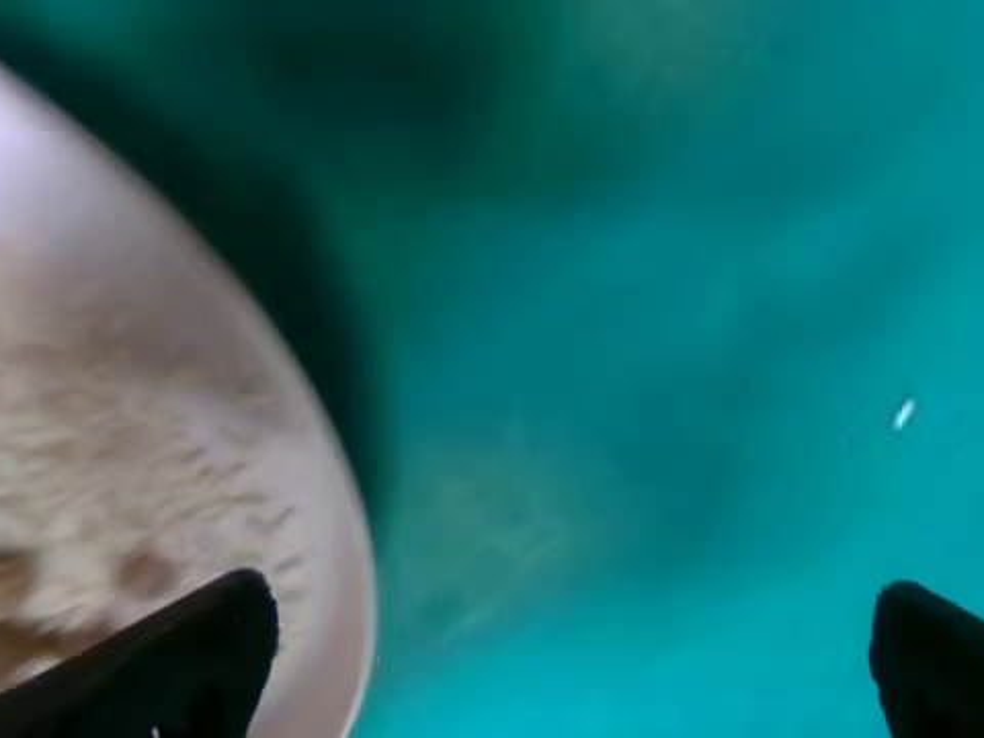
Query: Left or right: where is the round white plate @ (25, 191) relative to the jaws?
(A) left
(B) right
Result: A
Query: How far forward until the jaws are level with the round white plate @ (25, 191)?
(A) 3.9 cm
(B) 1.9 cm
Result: B
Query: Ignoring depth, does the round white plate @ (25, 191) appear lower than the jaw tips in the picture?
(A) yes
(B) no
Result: B
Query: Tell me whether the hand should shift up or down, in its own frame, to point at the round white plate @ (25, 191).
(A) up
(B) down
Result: A
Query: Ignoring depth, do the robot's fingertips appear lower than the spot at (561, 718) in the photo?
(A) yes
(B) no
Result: B
